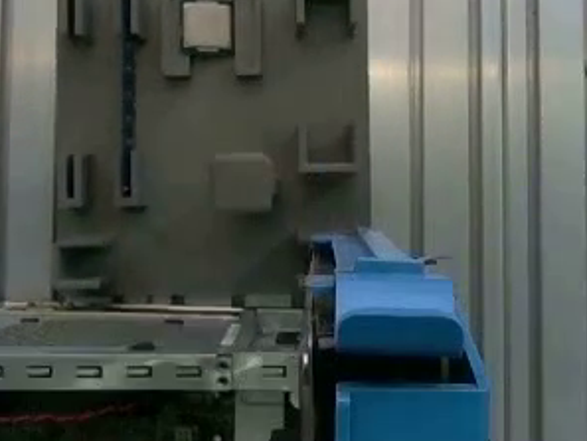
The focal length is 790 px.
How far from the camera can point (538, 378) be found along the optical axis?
0.528m

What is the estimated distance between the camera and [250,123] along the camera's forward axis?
0.519 m

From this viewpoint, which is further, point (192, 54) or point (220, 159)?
point (192, 54)

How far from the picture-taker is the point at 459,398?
0.111 meters

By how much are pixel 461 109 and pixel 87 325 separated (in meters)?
0.277

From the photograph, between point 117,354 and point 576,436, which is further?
point 576,436

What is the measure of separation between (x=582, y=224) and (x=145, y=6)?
328 millimetres

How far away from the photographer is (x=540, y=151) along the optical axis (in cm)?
52.5

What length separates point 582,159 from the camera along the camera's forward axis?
0.525 m

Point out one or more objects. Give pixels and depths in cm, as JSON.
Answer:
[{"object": "grey fixture plate", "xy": [212, 125], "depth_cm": 51.9}]

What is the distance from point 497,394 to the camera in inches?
20.82

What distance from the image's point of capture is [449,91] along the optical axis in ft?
1.724

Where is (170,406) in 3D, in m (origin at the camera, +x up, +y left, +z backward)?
(-0.118, 0.078, -0.514)

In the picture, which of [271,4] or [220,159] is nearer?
[220,159]

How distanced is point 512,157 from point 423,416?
1.446 ft

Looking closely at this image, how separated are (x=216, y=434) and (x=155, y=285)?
10.3 cm

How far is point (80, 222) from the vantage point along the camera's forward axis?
0.523 metres

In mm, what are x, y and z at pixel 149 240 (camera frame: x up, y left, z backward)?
(-12, 94, -523)
